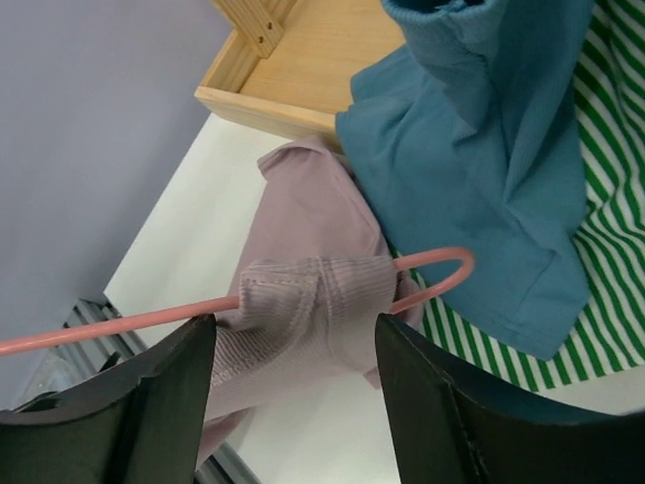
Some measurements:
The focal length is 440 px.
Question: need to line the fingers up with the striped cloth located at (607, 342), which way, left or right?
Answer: right

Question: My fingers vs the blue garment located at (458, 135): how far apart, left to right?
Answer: 100 millimetres to the right

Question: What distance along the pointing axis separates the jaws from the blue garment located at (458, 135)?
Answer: about 153 millimetres

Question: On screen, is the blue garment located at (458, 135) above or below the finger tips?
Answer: above

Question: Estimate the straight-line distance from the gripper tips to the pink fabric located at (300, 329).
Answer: about 14 millimetres

